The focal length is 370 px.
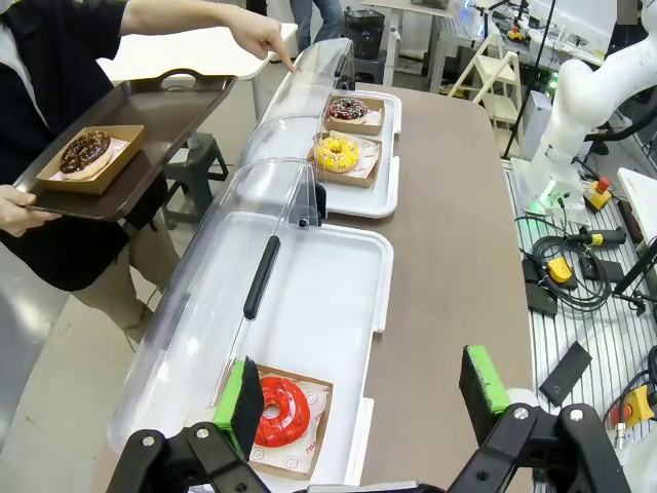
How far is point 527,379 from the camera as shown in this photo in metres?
0.485

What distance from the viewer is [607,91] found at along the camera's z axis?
59.9 cm

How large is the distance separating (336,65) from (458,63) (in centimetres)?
224.2

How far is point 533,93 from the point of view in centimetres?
187.3

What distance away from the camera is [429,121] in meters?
0.893

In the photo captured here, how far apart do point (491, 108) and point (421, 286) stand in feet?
5.748

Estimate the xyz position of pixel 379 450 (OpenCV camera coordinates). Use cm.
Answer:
(6.6, 25.6, 43.2)

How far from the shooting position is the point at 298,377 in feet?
1.510

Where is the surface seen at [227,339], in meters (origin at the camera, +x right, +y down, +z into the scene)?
(-0.097, 0.084, 0.343)

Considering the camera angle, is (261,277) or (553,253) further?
(553,253)

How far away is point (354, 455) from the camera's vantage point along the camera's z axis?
407mm

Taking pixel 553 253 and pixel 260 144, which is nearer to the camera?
pixel 260 144

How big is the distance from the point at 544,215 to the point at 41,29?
1.209 m

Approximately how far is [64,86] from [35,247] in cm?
31.3

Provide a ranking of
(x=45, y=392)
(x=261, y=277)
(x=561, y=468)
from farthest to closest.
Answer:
(x=45, y=392) > (x=261, y=277) > (x=561, y=468)

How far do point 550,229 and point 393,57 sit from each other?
159.2 cm

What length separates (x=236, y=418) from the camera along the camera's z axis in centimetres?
10.7

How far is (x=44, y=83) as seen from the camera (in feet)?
1.498

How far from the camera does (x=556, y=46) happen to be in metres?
1.625

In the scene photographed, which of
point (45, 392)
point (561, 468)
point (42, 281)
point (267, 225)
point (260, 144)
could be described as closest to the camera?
point (561, 468)

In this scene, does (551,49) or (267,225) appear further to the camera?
(551,49)

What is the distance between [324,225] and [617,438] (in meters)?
0.689

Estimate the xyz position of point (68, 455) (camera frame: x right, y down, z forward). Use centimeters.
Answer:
(-106.4, 83.5, 109.2)
